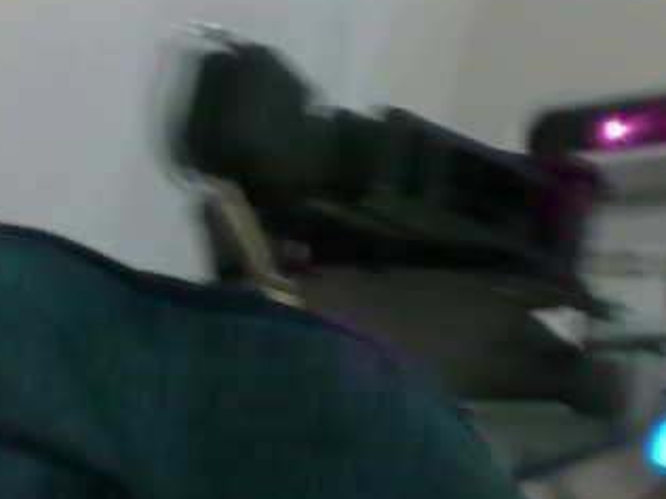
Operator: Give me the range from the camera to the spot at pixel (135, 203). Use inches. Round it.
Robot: approximately 34 in
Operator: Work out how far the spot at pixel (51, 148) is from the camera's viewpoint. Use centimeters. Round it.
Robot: approximately 74 cm
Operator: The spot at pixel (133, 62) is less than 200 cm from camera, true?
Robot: yes
